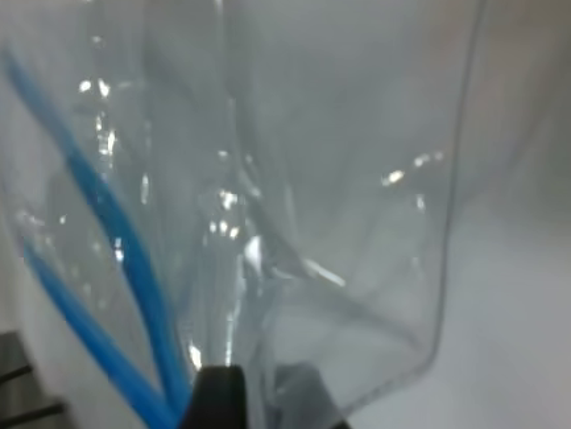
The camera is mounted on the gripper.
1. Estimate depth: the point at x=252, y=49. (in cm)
roughly 25.0 cm
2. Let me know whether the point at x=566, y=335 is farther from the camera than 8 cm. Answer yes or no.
yes
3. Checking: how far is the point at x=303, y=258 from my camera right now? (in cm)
roughly 23.3 cm
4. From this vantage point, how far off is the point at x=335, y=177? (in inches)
roughly 8.7 in
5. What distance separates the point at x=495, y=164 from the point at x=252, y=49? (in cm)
roughly 10.4 cm
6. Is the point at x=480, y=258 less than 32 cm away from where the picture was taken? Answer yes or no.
yes
